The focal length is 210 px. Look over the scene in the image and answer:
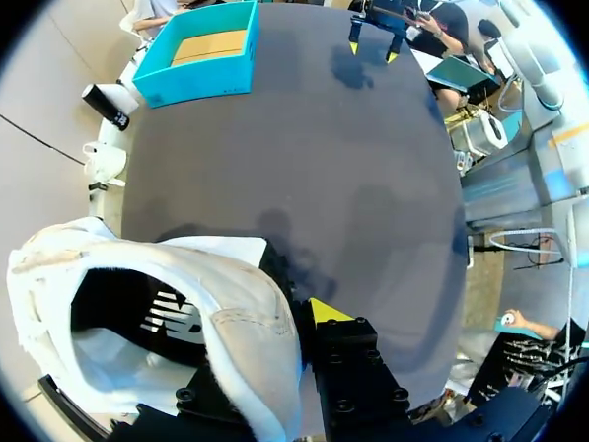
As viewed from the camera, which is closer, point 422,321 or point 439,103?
point 422,321

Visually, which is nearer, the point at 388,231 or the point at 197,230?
the point at 197,230

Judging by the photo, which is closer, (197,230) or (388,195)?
(197,230)

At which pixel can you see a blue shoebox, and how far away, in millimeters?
[204, 61], 326 millimeters

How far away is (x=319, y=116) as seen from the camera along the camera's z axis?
480 millimetres

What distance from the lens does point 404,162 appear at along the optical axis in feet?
1.603

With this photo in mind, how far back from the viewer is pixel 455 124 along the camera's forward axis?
146.8 cm

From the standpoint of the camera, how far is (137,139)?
0.430 metres

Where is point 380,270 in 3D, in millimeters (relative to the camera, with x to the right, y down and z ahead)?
(200, 116, 448)

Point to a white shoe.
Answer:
(178, 315)

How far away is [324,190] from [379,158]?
17.7 cm

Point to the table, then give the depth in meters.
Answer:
[305,146], 0.466 meters

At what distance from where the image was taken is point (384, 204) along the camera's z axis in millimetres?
468

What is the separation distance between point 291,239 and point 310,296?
13.1cm

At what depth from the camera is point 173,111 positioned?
0.448 meters

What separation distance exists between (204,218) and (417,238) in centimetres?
51.5

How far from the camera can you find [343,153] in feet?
1.551

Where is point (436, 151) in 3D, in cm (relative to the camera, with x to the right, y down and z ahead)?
(43.7, -21.3, 50.7)

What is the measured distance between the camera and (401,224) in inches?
18.36

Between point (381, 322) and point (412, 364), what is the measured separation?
219 millimetres
